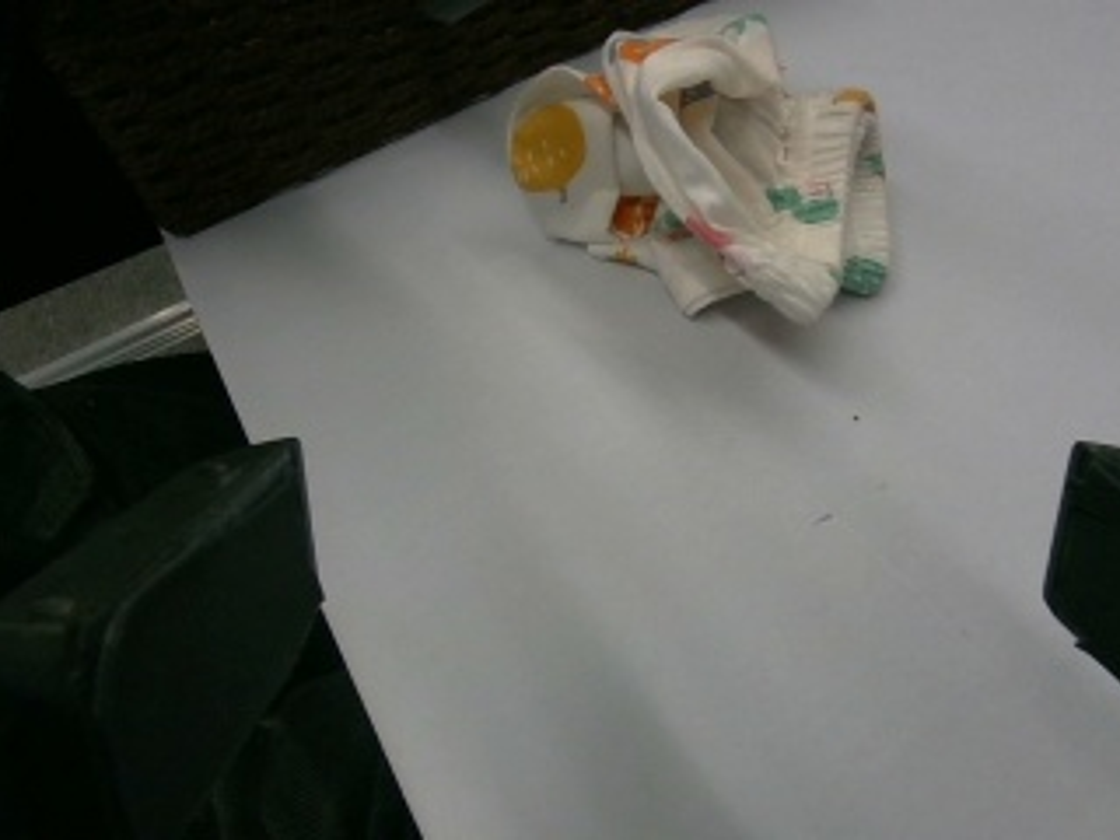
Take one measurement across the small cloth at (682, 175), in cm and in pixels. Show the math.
True size ≈ 12.7 cm
Edge pixels: (522, 189), (881, 159)
Size in pixels = √((881 − 522)² + (189 − 159)²) = 360 px
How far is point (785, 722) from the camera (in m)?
0.16
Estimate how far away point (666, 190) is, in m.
0.22
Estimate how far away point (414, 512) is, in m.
0.21
